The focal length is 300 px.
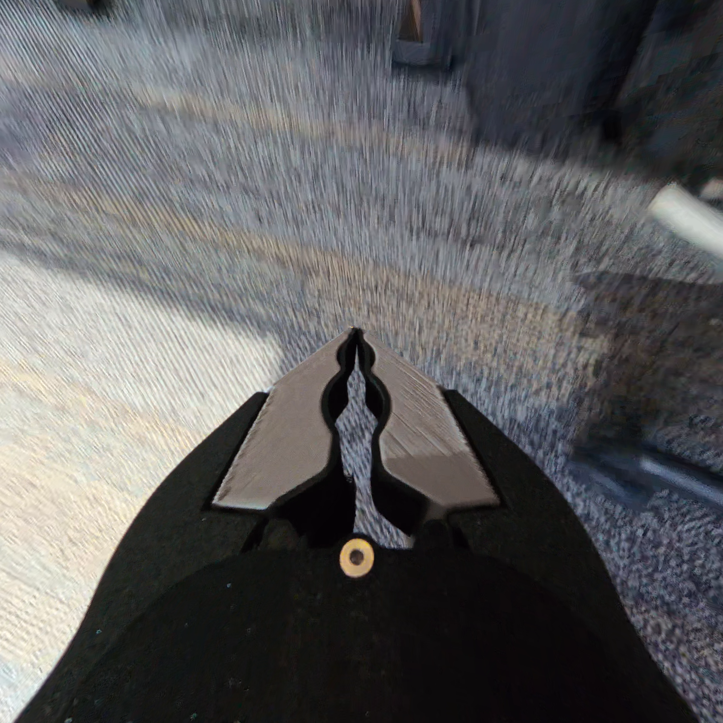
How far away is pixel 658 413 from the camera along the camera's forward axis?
29.8 centimetres

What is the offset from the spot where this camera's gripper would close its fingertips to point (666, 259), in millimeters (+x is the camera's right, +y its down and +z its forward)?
(325, -94, 170)

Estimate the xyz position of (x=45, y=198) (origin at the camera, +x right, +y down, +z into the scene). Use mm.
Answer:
(-444, -229, 426)

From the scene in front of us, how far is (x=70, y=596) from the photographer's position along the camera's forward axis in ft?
1.056

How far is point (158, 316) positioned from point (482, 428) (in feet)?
1.355

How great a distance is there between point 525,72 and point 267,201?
0.300 metres

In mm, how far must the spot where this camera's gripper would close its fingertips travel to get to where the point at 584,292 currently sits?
302

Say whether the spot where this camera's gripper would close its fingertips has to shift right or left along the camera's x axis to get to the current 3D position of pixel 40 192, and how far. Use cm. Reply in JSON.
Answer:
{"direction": "left", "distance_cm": 45.3}

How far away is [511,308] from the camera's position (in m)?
0.331

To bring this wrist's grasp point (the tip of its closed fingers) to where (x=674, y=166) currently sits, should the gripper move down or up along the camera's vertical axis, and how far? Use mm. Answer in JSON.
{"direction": "up", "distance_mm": 206}

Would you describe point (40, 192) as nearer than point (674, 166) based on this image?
No

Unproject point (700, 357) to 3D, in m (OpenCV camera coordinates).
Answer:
(0.339, -0.004, 0.303)

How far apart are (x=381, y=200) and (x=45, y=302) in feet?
1.483

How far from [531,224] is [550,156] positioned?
0.091 metres

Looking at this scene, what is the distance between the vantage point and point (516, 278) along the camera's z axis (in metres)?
0.337

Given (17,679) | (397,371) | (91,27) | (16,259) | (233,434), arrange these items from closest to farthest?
1. (233,434)
2. (397,371)
3. (17,679)
4. (16,259)
5. (91,27)

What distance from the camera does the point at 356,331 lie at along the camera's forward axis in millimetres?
140

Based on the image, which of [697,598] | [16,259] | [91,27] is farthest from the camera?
[91,27]

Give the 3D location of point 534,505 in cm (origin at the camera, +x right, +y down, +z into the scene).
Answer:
(3.6, 3.0, 6.4)

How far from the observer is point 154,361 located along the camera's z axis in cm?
36.3

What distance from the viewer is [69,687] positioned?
4.1 centimetres

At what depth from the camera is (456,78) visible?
15.23 inches

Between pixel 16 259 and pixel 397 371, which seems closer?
pixel 397 371

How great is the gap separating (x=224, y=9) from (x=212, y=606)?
720 millimetres

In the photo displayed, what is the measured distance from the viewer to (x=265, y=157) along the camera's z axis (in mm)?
399

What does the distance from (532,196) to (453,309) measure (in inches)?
6.49

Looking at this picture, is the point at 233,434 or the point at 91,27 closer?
the point at 233,434
